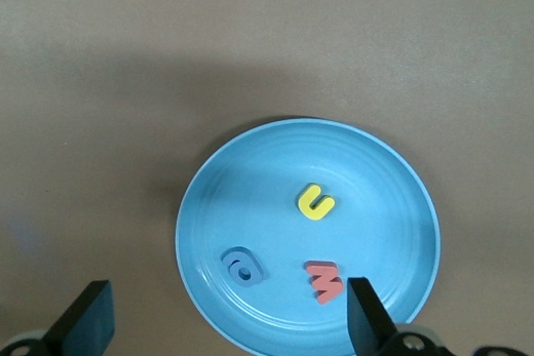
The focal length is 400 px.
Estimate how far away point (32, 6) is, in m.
0.312
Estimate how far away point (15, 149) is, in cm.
33.3
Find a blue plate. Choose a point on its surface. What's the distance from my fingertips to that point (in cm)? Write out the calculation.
Where the fingertips would meet: pixel (230, 283), depth: about 16.4 cm
Blue plate: pixel (246, 240), depth: about 32.1 cm
Forward = object depth - fingertip depth = 32.1 - 16.4 = 15.7 cm
Right of the fingertips: about 0.3 cm
Down from the fingertips: about 2.2 cm
Distance = sqrt(forward^2 + right^2 + down^2) = sqrt(15.7^2 + 0.3^2 + 2.2^2) = 15.9 cm
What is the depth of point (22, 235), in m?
0.346
